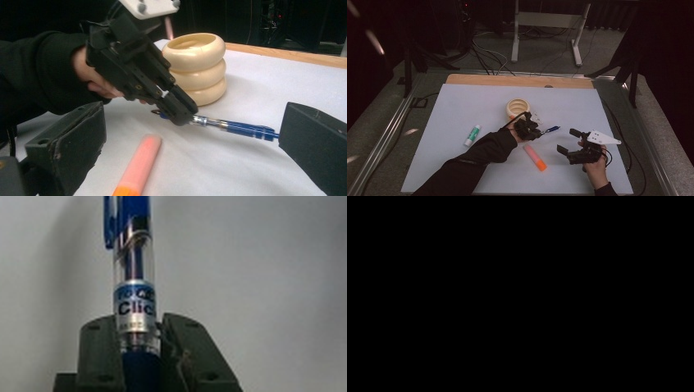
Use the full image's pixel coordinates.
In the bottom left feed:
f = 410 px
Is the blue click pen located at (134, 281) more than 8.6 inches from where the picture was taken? No.
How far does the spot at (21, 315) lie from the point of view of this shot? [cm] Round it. Along the camera's viewing axis, the spot at (21, 315) is 16 centimeters out.
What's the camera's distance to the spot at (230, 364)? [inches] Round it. From the lens, the spot at (230, 364) is about 6 inches away.
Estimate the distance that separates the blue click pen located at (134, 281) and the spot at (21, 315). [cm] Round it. Taking depth into account, the blue click pen located at (134, 281) and the spot at (21, 315) are 8 centimeters apart.
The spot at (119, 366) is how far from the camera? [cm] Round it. Measured from the camera, the spot at (119, 366) is 8 centimeters away.
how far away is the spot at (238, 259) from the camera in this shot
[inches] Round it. From the lens, the spot at (238, 259) is about 7 inches away.
